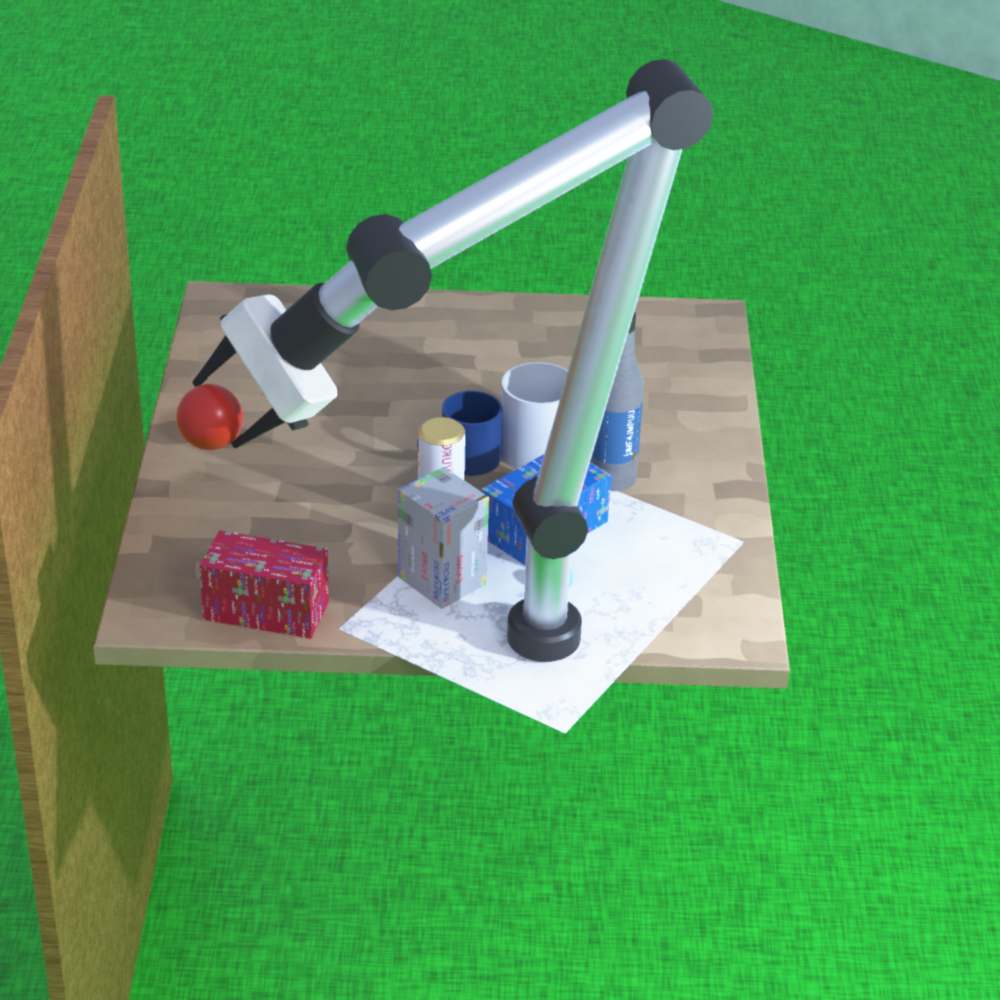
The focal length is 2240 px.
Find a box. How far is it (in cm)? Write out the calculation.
Position in the image: (442, 537)
Edges: (443, 467), (443, 607)
Apparent size = 607 − 467 = 140 px
True size ≈ 15.6 cm
Depth = focal length × true size / apparent size = 2240 × 15.6 / 140 = 249.6 cm
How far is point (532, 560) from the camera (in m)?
2.374
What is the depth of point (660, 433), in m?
2.785
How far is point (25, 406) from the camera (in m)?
2.424
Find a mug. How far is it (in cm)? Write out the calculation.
Position in the image: (529, 410)
Edges: (510, 464), (538, 362)
Apparent size = √((538 − 510)² + (464 − 362)²) = 106 px
True size ≈ 13.0 cm
Depth = focal length × true size / apparent size = 2240 × 13.0 / 106 = 274.7 cm
